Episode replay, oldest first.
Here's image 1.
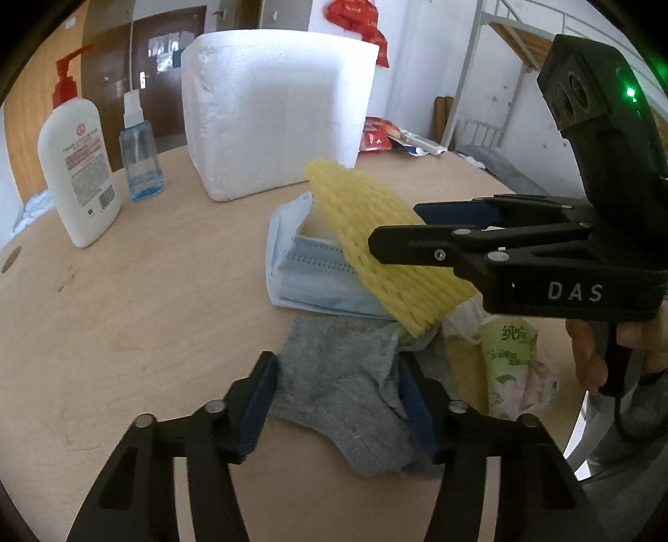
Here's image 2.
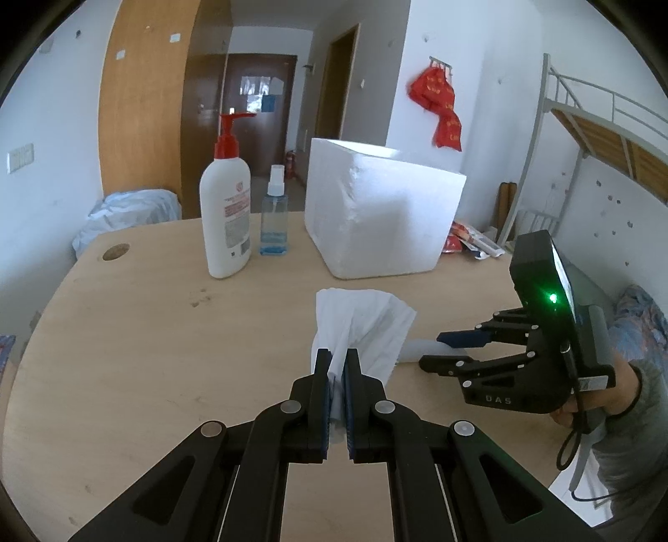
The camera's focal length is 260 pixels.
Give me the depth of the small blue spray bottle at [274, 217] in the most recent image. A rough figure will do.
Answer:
33 cm
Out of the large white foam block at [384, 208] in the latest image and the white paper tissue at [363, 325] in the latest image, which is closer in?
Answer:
The white paper tissue
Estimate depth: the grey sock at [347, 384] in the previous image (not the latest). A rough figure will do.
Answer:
10 cm
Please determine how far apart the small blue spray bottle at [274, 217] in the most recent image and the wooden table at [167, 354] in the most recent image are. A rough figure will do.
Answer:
22 cm
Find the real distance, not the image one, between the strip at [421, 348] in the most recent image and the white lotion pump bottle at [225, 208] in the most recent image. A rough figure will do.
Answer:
25 cm
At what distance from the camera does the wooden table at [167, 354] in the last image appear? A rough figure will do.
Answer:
20 cm
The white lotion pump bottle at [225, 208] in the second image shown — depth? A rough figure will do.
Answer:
25 cm
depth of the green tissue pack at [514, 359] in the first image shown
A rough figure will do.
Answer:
11 cm
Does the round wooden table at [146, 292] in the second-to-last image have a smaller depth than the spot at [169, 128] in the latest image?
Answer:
Yes
